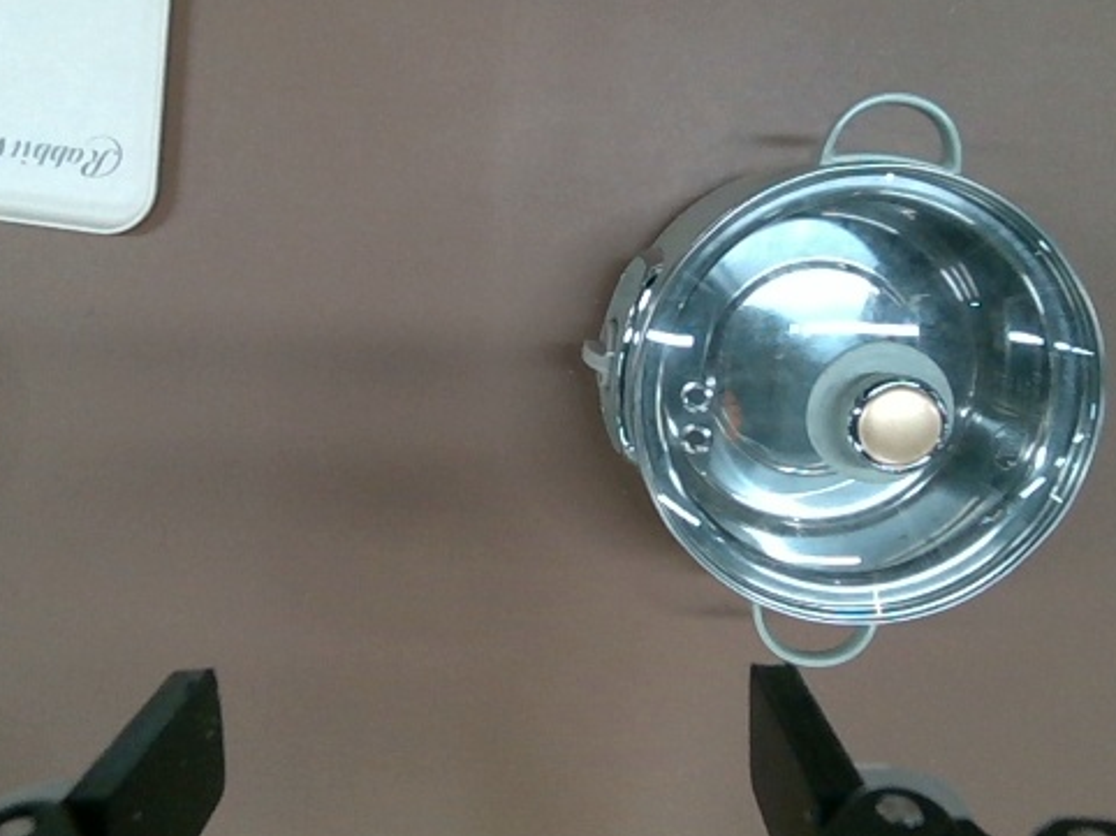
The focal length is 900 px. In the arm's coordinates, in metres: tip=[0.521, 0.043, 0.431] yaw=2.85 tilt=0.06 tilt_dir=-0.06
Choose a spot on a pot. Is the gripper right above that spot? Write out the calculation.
Pot: at (862, 408)
Spot straight below the gripper: (559, 360)
Offset right in the image ≈ 0.145 m
Offset up in the image ≈ 0.002 m
Image right, in the arm's axes = (cos(yaw), sin(yaw)) = (cos(2.85), sin(2.85)) = (-0.958, 0.287)
Image up, in the arm's axes = (-sin(yaw), cos(yaw)) = (-0.287, -0.958)
Move = offset right · image right + offset up · image up = 0.145 · (-0.958, 0.287) + 0.002 · (-0.287, -0.958) = (-0.139, 0.040) m
New position = tip + move = (0.521, 0.043) + (-0.139, 0.040) = (0.382, 0.083) m
Distance to move = √((-0.139)² + 0.040²) = 0.145 m
Lined up (within 0.02 m)? 0.145 ≥ 0.02, so no
